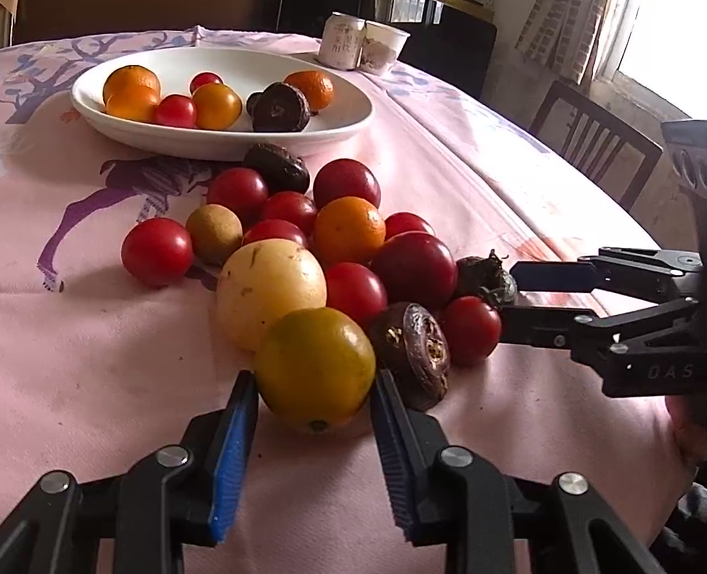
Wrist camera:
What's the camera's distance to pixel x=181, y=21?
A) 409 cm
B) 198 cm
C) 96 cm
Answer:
C
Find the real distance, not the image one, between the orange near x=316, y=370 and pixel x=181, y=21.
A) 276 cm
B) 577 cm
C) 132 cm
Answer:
C
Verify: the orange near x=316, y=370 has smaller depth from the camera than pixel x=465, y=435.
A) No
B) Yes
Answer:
B
